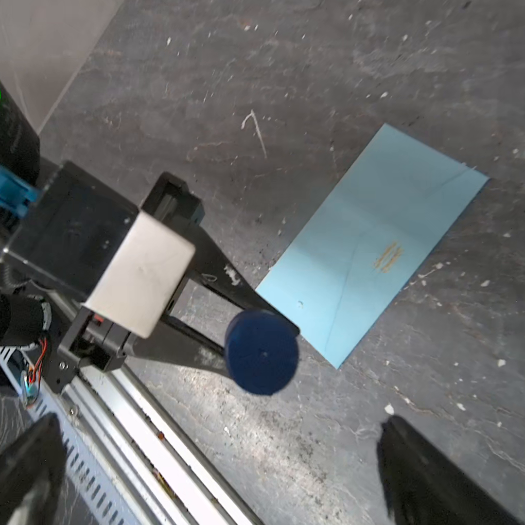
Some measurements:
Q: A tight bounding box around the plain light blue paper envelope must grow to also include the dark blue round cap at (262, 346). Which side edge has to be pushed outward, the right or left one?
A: left
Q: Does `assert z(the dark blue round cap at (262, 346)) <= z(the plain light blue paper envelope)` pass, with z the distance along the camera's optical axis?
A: yes
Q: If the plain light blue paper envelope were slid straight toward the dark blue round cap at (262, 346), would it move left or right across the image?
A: left
